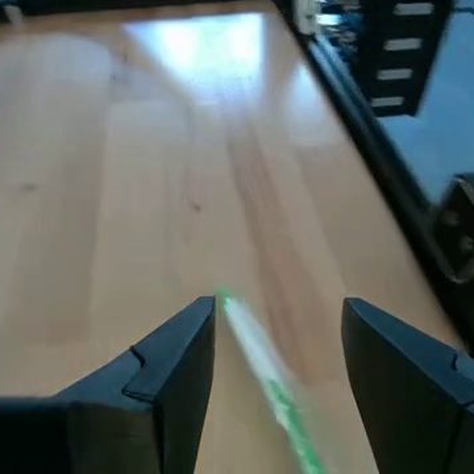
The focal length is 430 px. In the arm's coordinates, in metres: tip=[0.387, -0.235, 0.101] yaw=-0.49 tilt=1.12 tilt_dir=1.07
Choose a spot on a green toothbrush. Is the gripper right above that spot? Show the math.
Green toothbrush: pixel (261, 375)
Where the gripper would land: (258, 452)
Gap right in the picture ≈ 0.001 m
Gap up in the picture ≈ 0.031 m
Picture right, in the arm's axes = (cos(yaw), sin(yaw)) = (cos(-0.49), sin(-0.49)) = (0.882, -0.471)
Picture up, in the arm's axes = (-sin(yaw), cos(yaw)) = (0.471, 0.882)
Move = gap right × picture right + gap up × picture up = 0.001 × (0.882, -0.471) + 0.031 × (0.471, 0.882) = (0.015, 0.027) m
Target = tip + move = (0.387, -0.235) + (0.015, 0.027) = (0.402, -0.208) m
Distance to move = √(0.015² + 0.027²) = 0.031 m
Lined up (within 0.02 m)? 0.031 ≥ 0.02, so no
